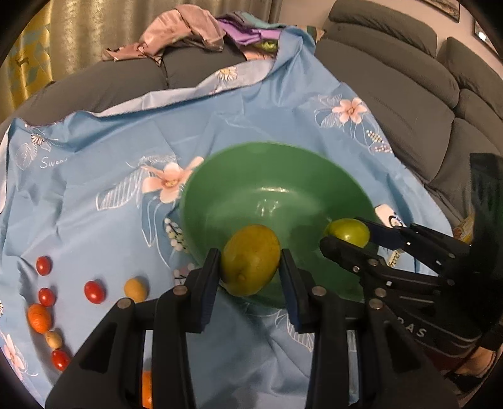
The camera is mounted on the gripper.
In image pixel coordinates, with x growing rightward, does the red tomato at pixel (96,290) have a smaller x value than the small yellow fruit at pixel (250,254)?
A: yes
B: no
A
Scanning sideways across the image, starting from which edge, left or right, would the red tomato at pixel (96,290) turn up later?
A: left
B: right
B
